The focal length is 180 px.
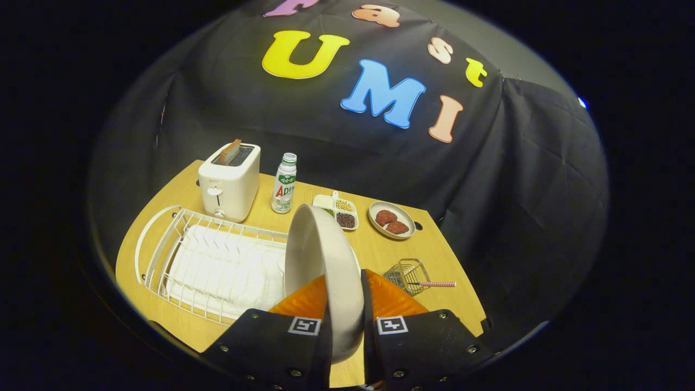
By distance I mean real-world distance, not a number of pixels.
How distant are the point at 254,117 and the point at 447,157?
3.356 feet

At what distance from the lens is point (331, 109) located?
0.630 m

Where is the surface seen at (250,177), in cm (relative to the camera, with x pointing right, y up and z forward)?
(-26.6, 7.6, 40.9)

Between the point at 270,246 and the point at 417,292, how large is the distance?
0.362 metres

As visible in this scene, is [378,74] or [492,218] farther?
[492,218]

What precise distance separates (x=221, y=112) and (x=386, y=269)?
884 mm

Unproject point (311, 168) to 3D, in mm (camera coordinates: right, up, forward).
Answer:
(-181, 177, 773)

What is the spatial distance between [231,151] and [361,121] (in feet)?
1.784

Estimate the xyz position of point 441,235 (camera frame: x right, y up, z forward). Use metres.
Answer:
(0.389, -0.167, 0.693)

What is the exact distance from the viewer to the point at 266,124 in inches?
23.19

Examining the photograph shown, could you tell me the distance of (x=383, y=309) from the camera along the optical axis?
0.079 m

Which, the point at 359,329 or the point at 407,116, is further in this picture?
the point at 407,116

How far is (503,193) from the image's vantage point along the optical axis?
0.707 m

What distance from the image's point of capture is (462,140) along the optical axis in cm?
86.8

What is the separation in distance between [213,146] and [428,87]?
1057mm

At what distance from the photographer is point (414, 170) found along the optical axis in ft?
3.026

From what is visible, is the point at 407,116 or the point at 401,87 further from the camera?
the point at 407,116

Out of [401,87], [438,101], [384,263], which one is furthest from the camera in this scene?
[438,101]

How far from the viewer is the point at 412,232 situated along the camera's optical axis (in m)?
0.605

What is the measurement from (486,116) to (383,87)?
731mm

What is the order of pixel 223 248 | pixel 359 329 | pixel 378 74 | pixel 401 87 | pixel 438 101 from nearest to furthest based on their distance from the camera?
pixel 359 329
pixel 223 248
pixel 378 74
pixel 401 87
pixel 438 101

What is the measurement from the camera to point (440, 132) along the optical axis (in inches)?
32.12

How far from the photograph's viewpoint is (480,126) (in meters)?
0.805
